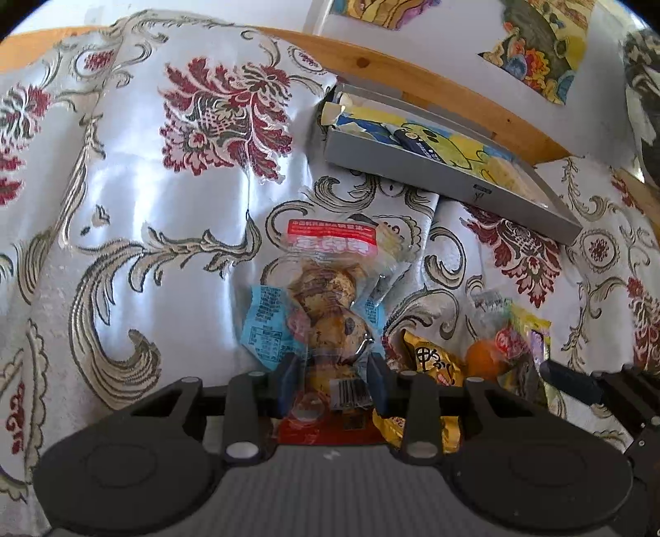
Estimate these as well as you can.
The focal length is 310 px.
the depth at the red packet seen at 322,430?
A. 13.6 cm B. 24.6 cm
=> A
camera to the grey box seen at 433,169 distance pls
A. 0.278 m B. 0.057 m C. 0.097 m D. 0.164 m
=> A
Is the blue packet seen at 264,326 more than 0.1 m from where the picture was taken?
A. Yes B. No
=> A
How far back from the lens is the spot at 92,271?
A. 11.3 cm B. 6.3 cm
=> A
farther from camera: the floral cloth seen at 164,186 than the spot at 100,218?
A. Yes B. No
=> A
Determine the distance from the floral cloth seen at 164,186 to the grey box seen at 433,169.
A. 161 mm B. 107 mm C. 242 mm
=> C
